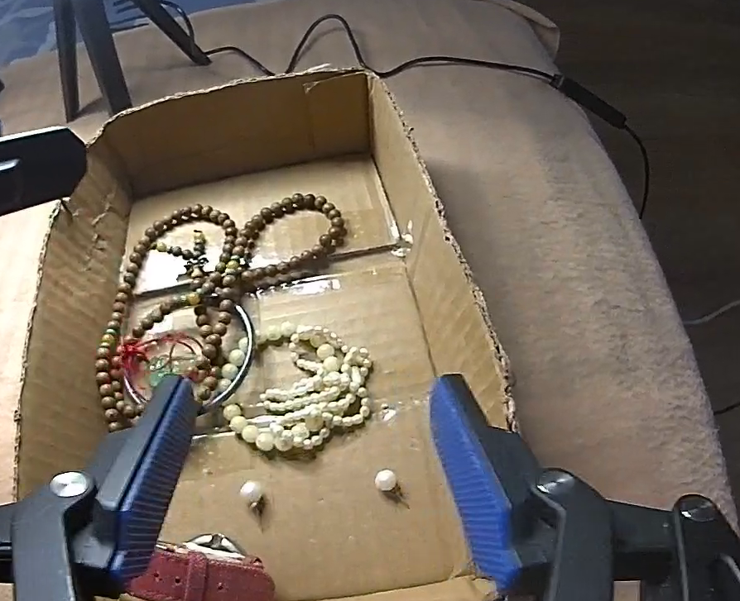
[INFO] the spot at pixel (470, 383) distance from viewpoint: 18.9 cm.
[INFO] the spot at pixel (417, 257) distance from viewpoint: 23.6 cm.
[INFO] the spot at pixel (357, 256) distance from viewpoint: 26.2 cm.
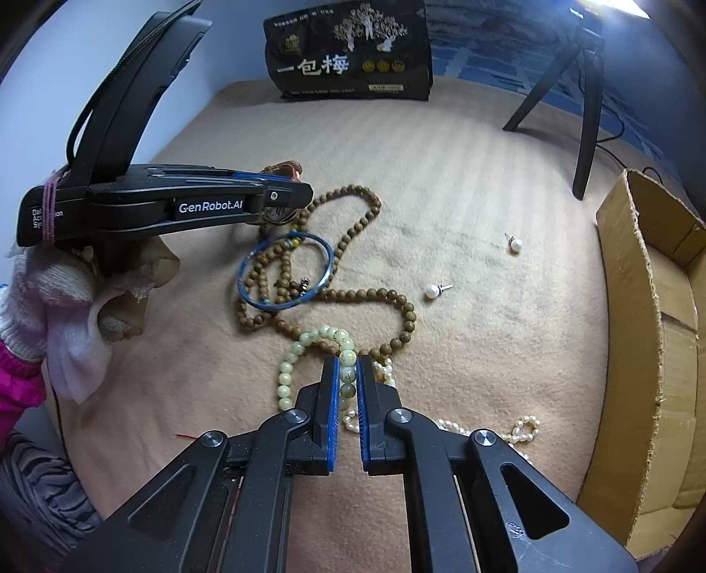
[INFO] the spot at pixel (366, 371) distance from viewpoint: 10.7 cm.
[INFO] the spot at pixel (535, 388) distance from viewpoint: 12.2 cm.
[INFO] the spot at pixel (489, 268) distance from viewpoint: 16.3 cm.
